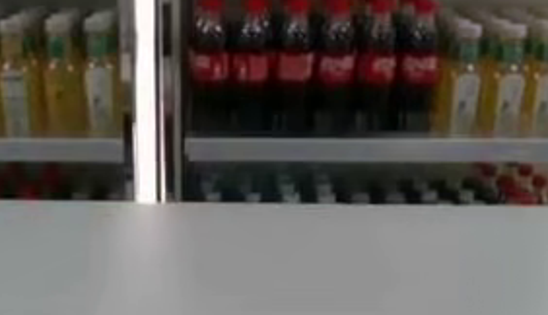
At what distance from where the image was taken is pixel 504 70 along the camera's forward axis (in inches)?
44.76

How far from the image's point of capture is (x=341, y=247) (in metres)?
0.511

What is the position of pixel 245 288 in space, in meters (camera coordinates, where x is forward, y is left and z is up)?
(0.438, 0.020, -0.090)

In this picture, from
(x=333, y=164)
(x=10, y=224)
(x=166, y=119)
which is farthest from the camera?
(x=333, y=164)

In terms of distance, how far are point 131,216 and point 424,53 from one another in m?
0.713

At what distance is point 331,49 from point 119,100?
368mm

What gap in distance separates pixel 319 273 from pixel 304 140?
658 mm

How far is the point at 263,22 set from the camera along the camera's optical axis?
1.106 metres

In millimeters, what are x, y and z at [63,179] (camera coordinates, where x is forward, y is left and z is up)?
(1279, 430, -45)

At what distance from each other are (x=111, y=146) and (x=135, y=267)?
649mm

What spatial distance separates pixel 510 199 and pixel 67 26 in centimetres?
86.2

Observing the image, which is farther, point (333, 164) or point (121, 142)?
point (333, 164)

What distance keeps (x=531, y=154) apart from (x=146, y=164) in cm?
65.8

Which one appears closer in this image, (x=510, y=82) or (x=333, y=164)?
(x=510, y=82)

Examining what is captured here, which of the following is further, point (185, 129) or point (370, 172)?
point (370, 172)

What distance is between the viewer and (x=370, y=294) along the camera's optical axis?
1.448 feet

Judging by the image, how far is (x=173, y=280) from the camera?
44.6cm

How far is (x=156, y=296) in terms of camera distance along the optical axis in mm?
423

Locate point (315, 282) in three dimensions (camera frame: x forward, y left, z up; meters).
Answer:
(0.453, -0.029, -0.089)

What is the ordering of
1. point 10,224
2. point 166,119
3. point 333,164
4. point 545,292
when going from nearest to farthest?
point 545,292
point 10,224
point 166,119
point 333,164

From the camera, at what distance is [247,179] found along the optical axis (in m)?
1.360

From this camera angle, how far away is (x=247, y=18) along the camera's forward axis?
1.100 meters

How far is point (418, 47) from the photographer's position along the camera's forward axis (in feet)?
3.669
